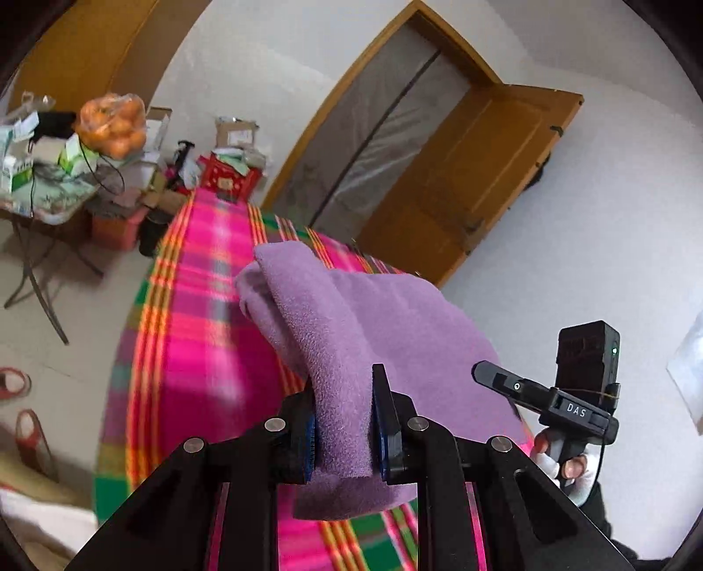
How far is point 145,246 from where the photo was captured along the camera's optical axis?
1053 mm

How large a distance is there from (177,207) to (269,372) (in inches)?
51.75

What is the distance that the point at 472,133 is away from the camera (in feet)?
4.375

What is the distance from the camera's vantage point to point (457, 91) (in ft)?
4.893

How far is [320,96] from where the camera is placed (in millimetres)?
1194

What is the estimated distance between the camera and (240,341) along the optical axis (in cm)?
26.6

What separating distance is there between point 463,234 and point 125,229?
5.364 feet

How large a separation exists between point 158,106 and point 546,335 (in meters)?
2.302

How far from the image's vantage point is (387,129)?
5.422ft

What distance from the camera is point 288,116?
4.042 feet

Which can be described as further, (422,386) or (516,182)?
(516,182)

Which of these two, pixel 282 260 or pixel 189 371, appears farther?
pixel 189 371

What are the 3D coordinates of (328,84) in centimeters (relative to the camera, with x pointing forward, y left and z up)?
(115.2, 11.5, 121.5)

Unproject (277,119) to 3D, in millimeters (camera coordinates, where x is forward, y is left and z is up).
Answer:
(1227, 403, 1018)

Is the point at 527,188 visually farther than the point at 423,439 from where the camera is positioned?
Yes

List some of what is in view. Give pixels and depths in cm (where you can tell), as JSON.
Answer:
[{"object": "purple cloth", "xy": [352, 316]}, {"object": "plaid bedspread", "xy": [198, 343], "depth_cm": 23.1}]

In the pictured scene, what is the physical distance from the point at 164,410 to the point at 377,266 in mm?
585

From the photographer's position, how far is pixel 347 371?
0.333ft
